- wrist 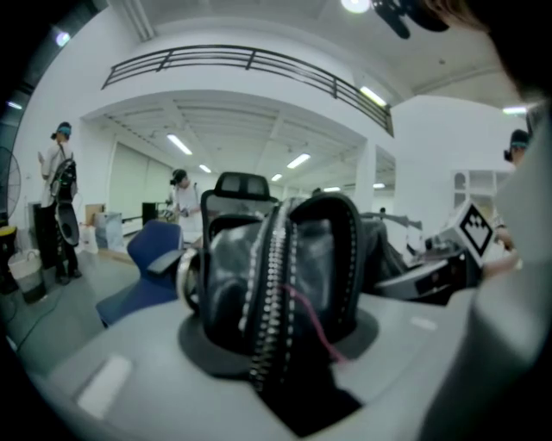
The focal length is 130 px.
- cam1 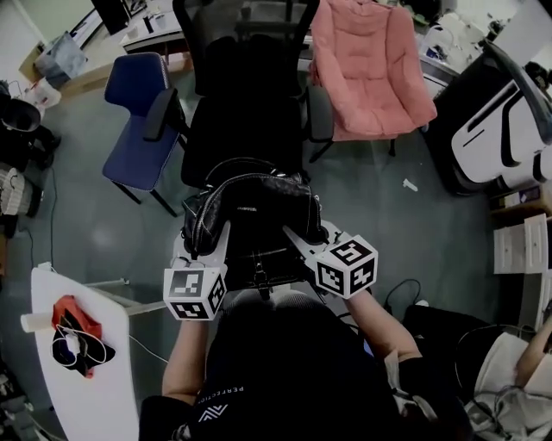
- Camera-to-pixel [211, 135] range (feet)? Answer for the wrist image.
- 8.4 feet
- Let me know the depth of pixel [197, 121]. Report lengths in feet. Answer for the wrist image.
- 6.4 feet
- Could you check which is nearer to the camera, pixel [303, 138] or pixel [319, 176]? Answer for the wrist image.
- pixel [303, 138]
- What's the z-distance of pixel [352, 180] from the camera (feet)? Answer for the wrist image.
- 13.1 feet
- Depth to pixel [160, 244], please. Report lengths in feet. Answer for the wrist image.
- 1.8 feet
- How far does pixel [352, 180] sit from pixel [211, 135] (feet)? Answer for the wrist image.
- 14.5 feet
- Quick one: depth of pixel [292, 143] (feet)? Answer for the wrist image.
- 8.8 feet
